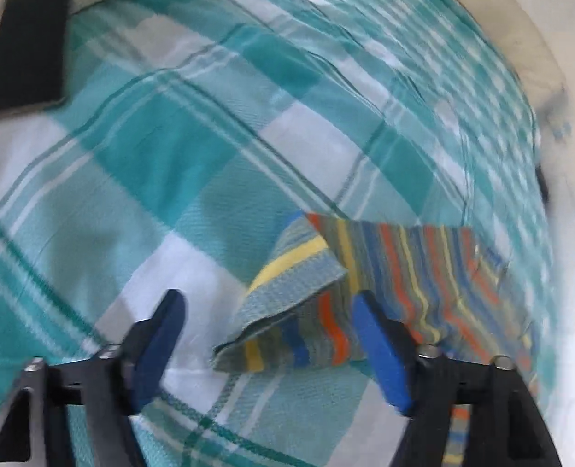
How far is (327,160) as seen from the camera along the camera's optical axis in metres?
0.240

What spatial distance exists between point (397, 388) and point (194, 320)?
11.3 centimetres

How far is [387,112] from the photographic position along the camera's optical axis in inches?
12.92

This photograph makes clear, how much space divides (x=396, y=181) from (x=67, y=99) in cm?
31.3

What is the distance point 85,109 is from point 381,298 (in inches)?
10.63

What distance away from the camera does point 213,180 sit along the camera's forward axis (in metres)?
0.179

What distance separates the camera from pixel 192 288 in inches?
6.00

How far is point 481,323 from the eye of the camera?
11.37 inches

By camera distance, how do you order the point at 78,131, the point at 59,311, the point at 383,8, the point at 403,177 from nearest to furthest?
the point at 59,311, the point at 78,131, the point at 403,177, the point at 383,8

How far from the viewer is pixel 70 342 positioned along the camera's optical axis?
0.108m

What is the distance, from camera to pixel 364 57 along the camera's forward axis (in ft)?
1.234

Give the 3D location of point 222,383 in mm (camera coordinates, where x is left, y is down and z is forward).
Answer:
(35, 84, 140)

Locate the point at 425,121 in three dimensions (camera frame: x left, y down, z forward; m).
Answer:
(-0.224, -0.175, 0.392)

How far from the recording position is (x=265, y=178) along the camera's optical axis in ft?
0.657

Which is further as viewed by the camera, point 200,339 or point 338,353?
point 338,353

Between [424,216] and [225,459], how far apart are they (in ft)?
0.954

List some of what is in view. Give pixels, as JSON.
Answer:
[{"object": "dark folded cloth", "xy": [26, 51]}]

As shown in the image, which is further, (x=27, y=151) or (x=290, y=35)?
(x=290, y=35)
